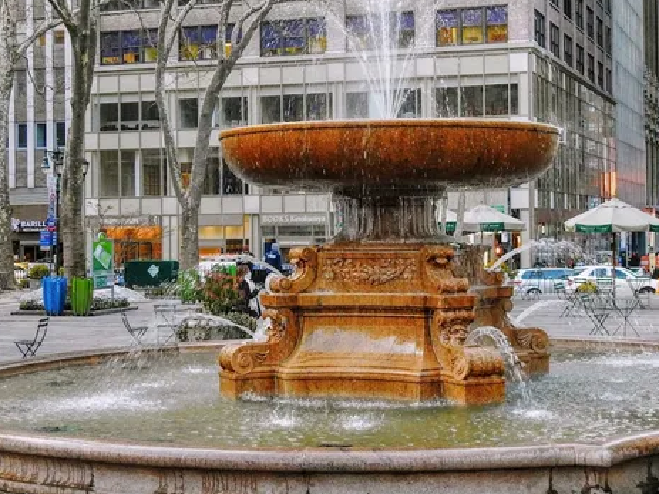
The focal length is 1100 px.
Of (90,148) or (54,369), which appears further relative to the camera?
(90,148)

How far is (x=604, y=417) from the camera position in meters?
9.67

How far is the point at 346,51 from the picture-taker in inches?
2070

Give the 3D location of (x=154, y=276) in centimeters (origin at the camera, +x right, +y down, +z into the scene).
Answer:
(-658, 111, 4173)

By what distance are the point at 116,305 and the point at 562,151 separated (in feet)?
115

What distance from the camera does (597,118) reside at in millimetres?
69473

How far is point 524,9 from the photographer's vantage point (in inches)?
1985

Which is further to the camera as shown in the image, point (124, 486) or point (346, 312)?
point (346, 312)

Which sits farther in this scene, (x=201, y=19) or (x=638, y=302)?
(x=201, y=19)

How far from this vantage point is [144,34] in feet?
186

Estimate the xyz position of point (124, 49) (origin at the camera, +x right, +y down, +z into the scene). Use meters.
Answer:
(-10.83, -10.47, 58.10)

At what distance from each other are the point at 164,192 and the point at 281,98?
9.00 m

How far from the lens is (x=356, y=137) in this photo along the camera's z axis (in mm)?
10189

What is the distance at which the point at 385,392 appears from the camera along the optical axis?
1064 centimetres

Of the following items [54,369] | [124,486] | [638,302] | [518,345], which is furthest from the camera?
[638,302]

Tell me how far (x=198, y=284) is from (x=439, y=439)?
13883 millimetres

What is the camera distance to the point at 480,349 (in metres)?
10.5

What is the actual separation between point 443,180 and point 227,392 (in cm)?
308

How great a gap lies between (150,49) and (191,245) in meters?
29.1

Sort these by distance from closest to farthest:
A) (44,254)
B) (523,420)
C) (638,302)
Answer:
(523,420), (638,302), (44,254)

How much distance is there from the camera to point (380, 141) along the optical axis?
33.3ft

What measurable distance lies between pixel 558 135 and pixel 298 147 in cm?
305

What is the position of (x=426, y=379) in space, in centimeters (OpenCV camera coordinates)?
(92, 126, 1047)
